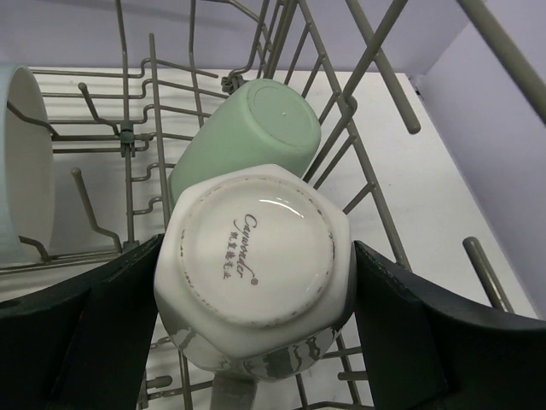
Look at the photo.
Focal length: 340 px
Q1. what is distance between point (113,225) and point (123,167)
A. 5.3cm
B. 11.5cm
C. 1.1cm
D. 2.4cm
A1. A.

Q2. Along the viewing direction, how far away is point (137,383)?
A. 7.7cm
B. 11.6cm
C. 17.7cm
D. 5.0cm
A2. B.

Q3. Which one is closer up, point (99,253) or point (148,32)?
A. point (148,32)
B. point (99,253)
A3. B.

Q4. Guess how far point (113,225) is from the lens.
A. 197.0cm
B. 100.7cm
C. 51.5cm
D. 26.3cm
A4. D.

Q5. Say whether point (123,167) sits closer to the lens than point (487,83) does.
A. Yes
B. No
A5. A.

Q6. depth of point (384,207)
A. 15.2cm
B. 35.9cm
C. 23.3cm
D. 9.9cm
A6. A.

